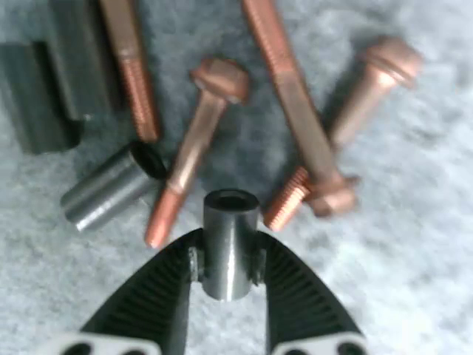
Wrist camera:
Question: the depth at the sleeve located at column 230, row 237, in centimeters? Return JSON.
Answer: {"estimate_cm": 10.6}

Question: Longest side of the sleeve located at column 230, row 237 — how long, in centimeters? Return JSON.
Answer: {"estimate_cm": 3.8}

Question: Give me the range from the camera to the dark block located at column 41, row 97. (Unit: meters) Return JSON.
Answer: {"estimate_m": 0.102}

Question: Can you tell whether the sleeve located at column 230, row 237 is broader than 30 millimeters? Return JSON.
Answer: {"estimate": false}

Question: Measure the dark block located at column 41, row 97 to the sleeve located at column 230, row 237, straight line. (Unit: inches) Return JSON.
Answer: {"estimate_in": 2.9}

